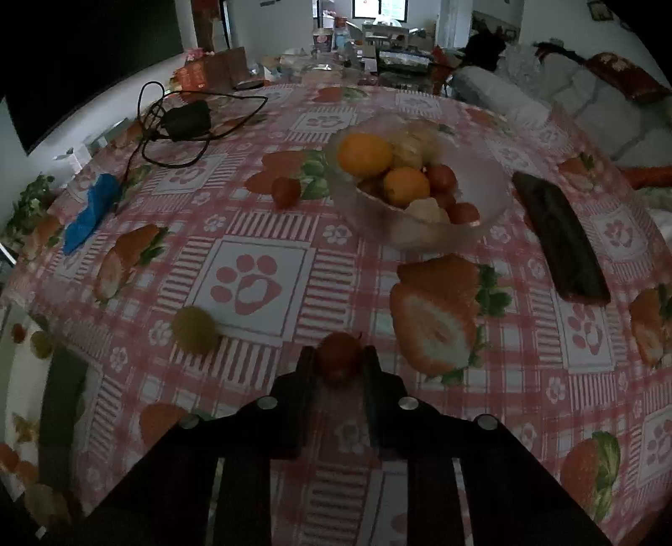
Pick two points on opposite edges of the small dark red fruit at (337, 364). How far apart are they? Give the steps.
Physical span ≈ 2.6 cm
Edges: (337, 385), (339, 332)
Apparent span = √((339 - 337)² + (385 - 332)²) = 53 px
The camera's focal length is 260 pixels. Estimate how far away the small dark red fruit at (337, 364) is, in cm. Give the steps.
Distance = focal length · physical span / apparent span = 260 · 2.6 / 53 = 12.8 cm
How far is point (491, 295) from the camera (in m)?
0.146
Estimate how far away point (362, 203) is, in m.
0.131
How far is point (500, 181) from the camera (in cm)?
14.4
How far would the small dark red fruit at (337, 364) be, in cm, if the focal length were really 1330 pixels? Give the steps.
Distance = focal length · physical span / apparent span = 1330 · 2.6 / 53 = 65.2 cm
